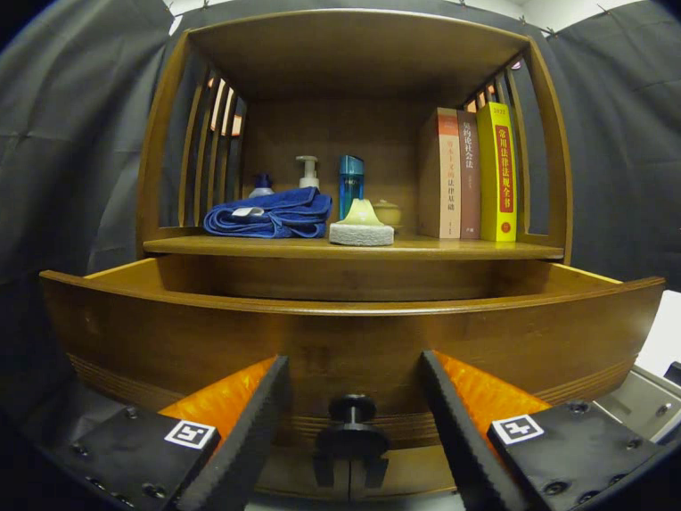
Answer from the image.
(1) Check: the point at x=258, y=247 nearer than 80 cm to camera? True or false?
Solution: True
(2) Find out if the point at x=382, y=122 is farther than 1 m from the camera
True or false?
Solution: False
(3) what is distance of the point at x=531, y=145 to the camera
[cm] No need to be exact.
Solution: About 88 cm
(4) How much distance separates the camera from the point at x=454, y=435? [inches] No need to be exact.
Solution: About 3 in
